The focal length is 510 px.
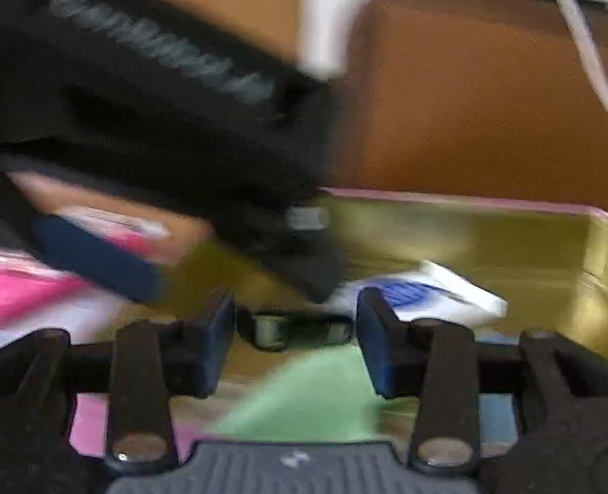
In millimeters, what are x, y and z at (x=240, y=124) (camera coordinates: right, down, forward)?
(-10, -19, 77)

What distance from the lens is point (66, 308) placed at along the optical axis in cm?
34.3

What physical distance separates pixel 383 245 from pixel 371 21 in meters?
0.202

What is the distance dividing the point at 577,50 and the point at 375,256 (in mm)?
276

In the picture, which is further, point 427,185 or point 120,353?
point 427,185

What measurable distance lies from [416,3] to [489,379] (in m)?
0.408

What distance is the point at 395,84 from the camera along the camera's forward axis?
0.435 meters

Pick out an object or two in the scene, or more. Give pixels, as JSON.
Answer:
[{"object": "white cable", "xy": [595, 80]}]

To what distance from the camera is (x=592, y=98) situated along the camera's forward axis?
0.417 m

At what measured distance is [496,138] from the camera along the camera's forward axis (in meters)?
0.440

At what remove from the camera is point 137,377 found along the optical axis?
75mm

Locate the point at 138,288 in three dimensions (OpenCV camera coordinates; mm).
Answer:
(-65, 18, 194)

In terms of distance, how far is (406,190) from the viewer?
46.9 cm

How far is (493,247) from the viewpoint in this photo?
41.7 cm

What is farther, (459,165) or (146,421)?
(459,165)

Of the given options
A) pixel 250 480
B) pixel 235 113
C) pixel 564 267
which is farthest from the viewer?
pixel 564 267

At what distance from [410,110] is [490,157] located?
90 mm

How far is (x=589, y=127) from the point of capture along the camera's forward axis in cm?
42.7
